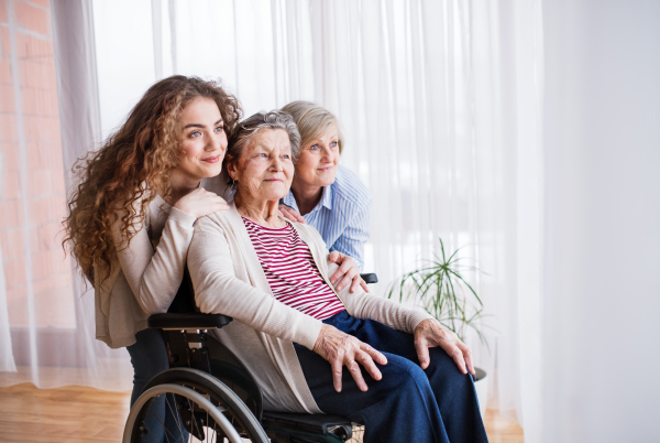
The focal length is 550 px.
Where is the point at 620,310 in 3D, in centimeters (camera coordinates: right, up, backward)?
(125, -38, -238)

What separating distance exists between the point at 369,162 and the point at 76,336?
2.08m

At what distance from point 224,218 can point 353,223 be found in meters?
0.63

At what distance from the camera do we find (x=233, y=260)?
1551mm

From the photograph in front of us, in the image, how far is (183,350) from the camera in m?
1.46

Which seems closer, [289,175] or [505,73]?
[289,175]

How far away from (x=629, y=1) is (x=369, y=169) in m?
1.33

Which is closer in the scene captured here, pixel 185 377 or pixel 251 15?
pixel 185 377

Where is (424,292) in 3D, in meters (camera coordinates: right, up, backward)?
(0.43, -0.33, -2.55)

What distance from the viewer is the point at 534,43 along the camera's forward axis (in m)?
2.54

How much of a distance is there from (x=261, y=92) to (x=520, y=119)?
4.38ft

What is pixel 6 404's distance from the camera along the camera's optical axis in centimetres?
312

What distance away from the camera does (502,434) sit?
8.64 ft

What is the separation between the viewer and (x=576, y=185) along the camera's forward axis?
2432mm

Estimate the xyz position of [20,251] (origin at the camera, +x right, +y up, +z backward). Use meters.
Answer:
(-1.88, -0.18, -3.35)

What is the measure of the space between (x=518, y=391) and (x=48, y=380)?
272 centimetres

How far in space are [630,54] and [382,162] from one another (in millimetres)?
1174

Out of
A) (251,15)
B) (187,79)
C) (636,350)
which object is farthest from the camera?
(251,15)

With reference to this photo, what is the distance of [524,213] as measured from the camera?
2607 millimetres

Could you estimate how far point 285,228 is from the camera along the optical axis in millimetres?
1766

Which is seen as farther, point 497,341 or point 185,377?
point 497,341

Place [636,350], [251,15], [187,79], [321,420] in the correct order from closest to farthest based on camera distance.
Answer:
[321,420] < [187,79] < [636,350] < [251,15]

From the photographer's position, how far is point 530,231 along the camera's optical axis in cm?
261
